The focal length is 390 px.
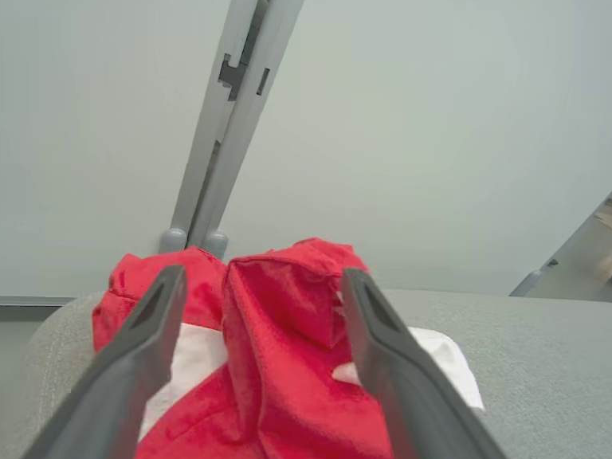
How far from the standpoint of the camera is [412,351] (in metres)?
0.082

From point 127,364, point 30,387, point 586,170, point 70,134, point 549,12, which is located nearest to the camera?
point 127,364

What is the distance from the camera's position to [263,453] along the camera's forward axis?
16.9cm

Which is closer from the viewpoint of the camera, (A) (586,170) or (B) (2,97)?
(B) (2,97)

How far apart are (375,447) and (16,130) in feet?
1.673

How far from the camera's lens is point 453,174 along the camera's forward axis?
791 millimetres

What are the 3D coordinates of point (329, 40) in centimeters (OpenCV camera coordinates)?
(3.0, -25.2, 53.7)

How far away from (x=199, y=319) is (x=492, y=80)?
657 mm

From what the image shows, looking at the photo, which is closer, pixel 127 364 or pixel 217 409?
pixel 127 364

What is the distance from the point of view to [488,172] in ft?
2.701

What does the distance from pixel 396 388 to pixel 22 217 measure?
1.914 feet

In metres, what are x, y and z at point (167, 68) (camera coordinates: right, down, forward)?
(-0.171, -0.201, 0.471)

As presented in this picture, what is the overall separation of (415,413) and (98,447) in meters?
0.054

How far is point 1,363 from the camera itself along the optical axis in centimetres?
52.8

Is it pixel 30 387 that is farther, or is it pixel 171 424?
pixel 30 387

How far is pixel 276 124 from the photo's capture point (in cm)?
57.7

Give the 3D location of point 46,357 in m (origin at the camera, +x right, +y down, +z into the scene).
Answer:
(-0.198, 0.098, 0.269)

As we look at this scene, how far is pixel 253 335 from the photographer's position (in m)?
0.170

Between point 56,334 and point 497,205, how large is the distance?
34.70 inches

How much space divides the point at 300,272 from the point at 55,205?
1.571 ft

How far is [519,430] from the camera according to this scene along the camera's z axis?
1.087 feet

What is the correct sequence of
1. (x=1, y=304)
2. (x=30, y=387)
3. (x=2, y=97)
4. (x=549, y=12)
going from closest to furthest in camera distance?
1. (x=30, y=387)
2. (x=2, y=97)
3. (x=1, y=304)
4. (x=549, y=12)

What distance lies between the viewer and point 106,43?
1.392ft
